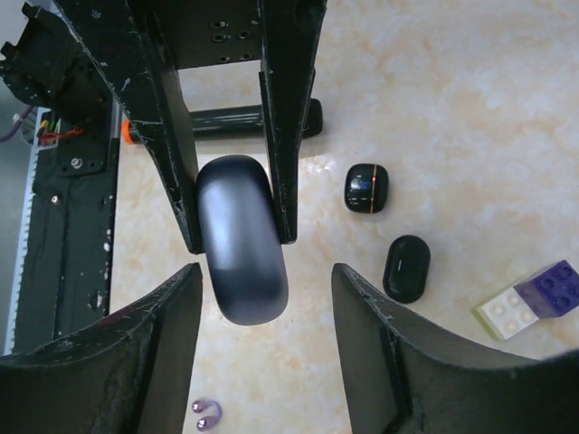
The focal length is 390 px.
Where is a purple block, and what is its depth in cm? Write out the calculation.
Position in the image: (555, 289)
Edges: (529, 306), (578, 275)
Apparent size = sqrt((578 - 529)^2 + (306 - 275)^2) = 58 px
True size: about 4.2 cm
Distance from the camera = focal length * true size / apparent size = 390 * 4.2 / 58 = 28.2 cm
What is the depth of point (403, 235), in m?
0.386
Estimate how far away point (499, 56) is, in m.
0.433
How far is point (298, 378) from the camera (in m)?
0.385
